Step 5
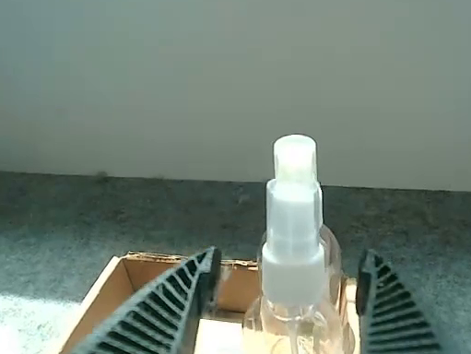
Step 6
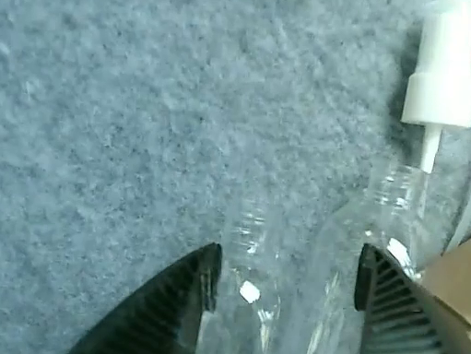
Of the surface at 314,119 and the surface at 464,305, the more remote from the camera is the surface at 314,119.
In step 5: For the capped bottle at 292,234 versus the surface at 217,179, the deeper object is the surface at 217,179.
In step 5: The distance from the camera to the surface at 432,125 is 34.0 cm.
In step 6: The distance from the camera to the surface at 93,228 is 16.2 cm.
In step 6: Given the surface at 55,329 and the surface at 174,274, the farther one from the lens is the surface at 55,329.
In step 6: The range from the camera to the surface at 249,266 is 16.1 cm.
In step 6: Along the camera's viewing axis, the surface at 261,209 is 15.9 cm out.
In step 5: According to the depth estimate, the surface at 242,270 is 26.2 cm from the camera.
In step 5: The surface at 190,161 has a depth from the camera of 41.3 cm.
